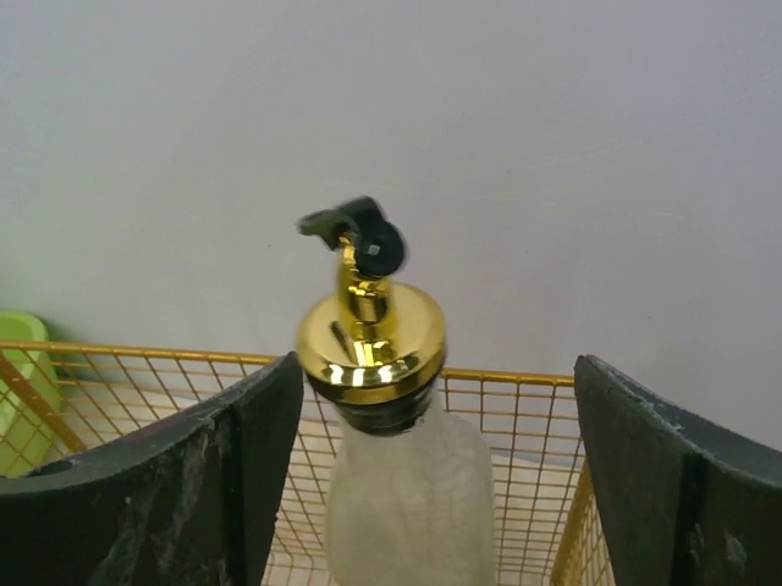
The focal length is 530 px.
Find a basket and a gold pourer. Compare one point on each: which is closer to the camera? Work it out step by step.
Basket: pixel (540, 548), depth ≈ 36.8 cm
Gold pourer: pixel (370, 332), depth ≈ 11.8 cm
Compare the depths: 11.8 < 36.8
Closer: gold pourer
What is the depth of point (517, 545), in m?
0.372
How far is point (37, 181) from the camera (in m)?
0.340
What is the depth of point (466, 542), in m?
0.164
